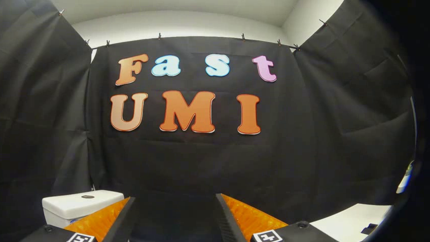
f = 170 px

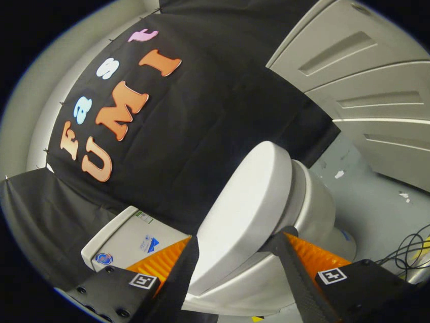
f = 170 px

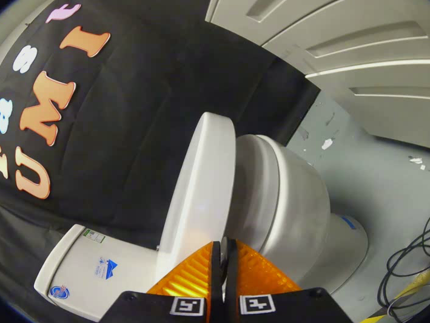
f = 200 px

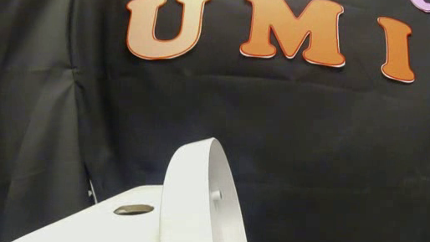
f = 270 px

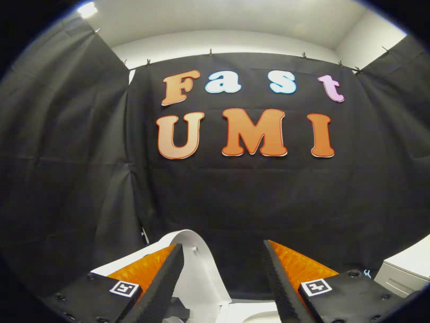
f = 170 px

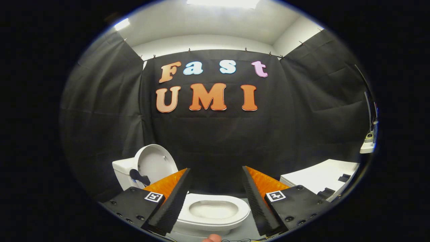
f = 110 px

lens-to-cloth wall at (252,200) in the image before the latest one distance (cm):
98.8
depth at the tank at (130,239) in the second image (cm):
44.5
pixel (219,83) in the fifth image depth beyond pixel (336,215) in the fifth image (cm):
30.7
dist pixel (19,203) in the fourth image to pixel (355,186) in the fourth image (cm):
125.1
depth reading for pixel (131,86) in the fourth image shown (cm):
105.2
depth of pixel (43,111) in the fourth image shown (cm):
91.0
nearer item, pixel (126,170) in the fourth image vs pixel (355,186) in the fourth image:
pixel (355,186) in the fourth image
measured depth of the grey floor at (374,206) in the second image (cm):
36.9
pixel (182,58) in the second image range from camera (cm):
93.1
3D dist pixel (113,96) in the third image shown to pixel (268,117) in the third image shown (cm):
82.1
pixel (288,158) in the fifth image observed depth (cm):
98.8
